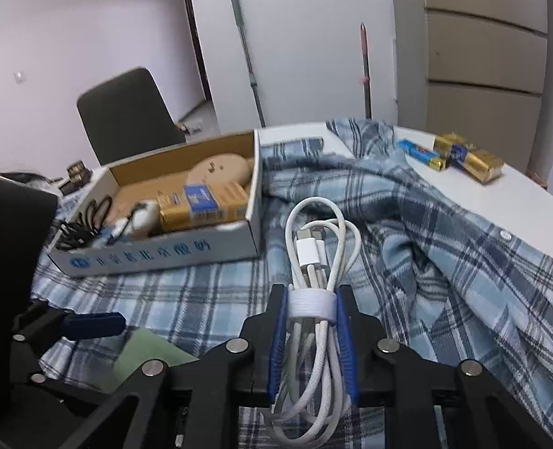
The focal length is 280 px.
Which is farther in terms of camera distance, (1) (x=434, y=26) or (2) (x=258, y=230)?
(1) (x=434, y=26)

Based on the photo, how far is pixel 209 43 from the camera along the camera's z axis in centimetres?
115.2

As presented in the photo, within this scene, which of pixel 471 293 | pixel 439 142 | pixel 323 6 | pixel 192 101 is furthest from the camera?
pixel 192 101

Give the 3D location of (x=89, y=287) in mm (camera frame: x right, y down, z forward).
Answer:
(-197, 65, 238)

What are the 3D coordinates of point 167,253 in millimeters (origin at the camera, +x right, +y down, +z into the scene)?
(-93, 24, 225)

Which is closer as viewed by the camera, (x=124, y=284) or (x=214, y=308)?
(x=214, y=308)

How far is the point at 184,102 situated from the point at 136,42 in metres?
1.197

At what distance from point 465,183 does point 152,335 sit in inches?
13.44

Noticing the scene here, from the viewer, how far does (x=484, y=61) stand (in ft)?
1.968

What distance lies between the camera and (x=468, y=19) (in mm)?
526

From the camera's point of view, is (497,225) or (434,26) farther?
(434,26)

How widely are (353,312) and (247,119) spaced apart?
144.5 centimetres

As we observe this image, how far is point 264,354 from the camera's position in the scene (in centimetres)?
7.8

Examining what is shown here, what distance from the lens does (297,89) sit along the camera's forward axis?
1264mm

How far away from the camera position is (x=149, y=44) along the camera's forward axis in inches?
95.76

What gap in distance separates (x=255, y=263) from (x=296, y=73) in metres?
1.251

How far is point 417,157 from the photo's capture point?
31.3 cm

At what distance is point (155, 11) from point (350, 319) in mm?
3746

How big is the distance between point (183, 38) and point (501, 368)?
4.256 meters

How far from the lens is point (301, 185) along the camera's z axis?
10.33 inches

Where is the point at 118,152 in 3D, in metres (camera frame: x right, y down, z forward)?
(-0.693, -0.303, 1.039)

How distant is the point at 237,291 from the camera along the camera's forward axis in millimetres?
209

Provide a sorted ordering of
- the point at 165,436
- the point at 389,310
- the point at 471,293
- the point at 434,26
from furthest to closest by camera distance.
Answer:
the point at 434,26 > the point at 389,310 > the point at 471,293 > the point at 165,436
